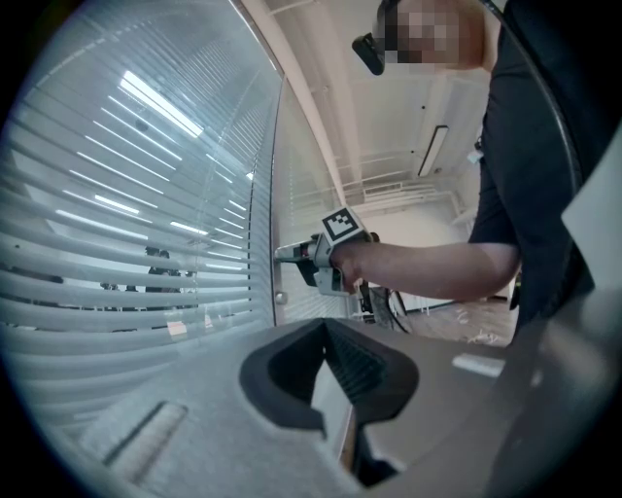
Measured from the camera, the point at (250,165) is 31.8 cm away.
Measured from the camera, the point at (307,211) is 66.5 cm away.
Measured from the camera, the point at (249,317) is 25.2 cm away.
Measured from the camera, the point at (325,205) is 107.1 cm away.
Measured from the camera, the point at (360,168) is 284.6 cm away.
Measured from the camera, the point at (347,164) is 276.7 cm away.
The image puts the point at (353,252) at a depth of 24.9 cm.
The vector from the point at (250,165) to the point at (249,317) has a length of 34.4 cm.
